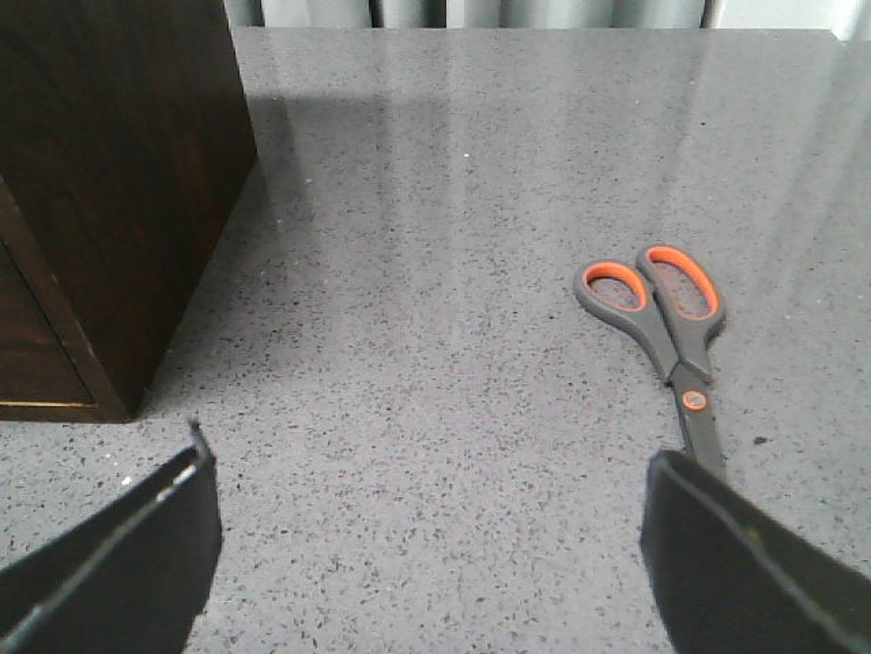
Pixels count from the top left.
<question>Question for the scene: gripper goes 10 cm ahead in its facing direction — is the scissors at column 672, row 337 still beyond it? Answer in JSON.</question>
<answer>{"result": true}</answer>
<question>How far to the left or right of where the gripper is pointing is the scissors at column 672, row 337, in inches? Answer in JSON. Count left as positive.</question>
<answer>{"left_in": -5.0}</answer>
